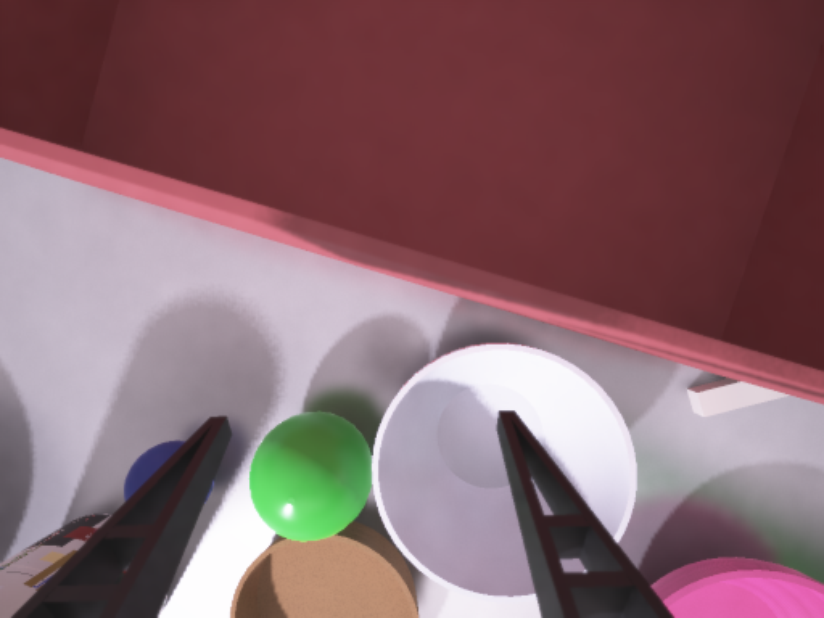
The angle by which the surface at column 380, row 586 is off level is 0 deg.
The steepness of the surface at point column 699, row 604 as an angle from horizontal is 0 deg.
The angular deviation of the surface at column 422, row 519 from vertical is 23 deg.
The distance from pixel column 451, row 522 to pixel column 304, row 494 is 0.07 metres.
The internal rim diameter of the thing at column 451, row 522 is 0.10 metres.
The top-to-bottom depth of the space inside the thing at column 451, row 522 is 0.05 metres.
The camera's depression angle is 85 deg.
